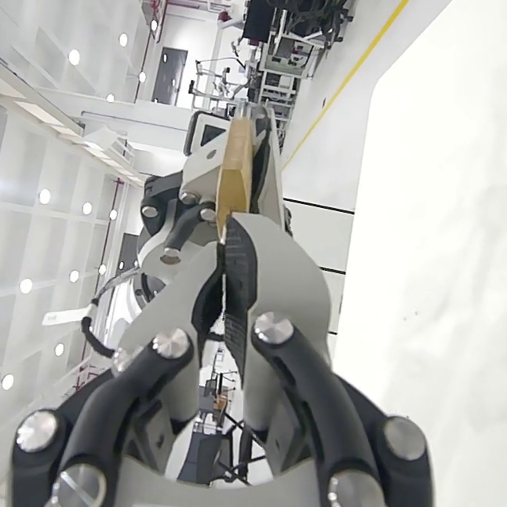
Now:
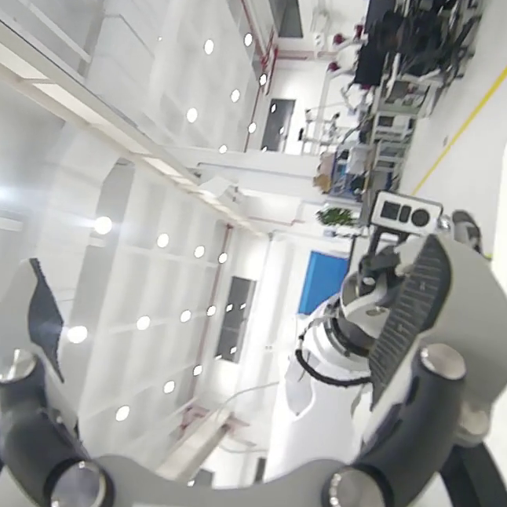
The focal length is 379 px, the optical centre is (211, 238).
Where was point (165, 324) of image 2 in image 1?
[53, 286]
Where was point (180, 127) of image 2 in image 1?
[60, 70]
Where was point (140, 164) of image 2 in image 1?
[12, 109]
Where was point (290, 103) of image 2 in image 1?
[182, 53]
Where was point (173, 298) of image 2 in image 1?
[59, 258]
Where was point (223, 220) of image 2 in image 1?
[112, 175]
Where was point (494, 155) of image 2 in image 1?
[362, 116]
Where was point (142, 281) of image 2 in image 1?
[24, 241]
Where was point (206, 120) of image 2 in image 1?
[91, 64]
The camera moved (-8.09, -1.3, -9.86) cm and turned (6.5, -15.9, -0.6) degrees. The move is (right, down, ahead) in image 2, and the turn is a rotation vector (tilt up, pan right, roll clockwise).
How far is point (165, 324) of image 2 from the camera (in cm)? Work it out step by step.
In image 1: (53, 286)
Lens distortion: small
Corrected for the turn = (53, 286) rotated by (-6.5, 15.9, 0.6) degrees = (164, 325)
Shift in x = 164 - 165 = -1 px, too small to triangulate
Depth ≈ 667.2 cm
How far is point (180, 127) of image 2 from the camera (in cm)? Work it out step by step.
In image 1: (60, 70)
Lens distortion: small
Corrected for the turn = (60, 70) rotated by (-6.5, 15.9, 0.6) degrees = (177, 127)
Shift in x = 177 - 180 = -3 px, too small to triangulate
Depth ≈ 620.4 cm
